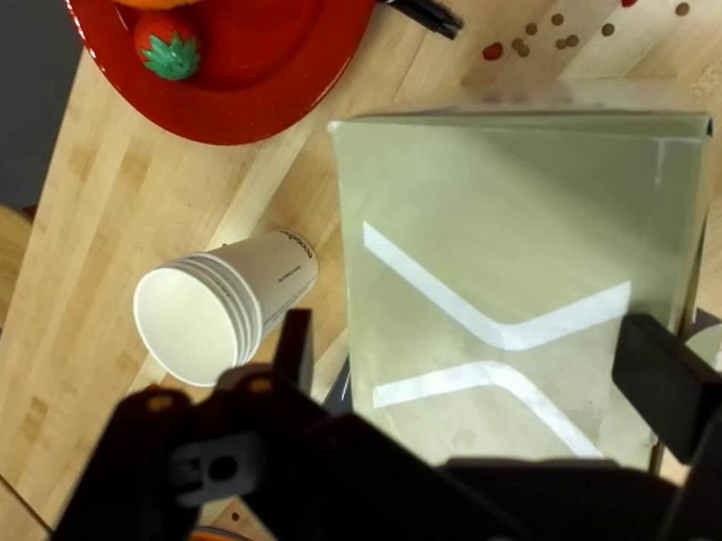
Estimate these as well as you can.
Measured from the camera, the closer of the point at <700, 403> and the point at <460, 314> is the point at <700, 403>.
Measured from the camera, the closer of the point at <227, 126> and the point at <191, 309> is the point at <191, 309>.
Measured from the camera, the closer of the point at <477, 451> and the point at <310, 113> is the point at <477, 451>.
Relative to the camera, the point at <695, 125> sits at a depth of 14.2cm.
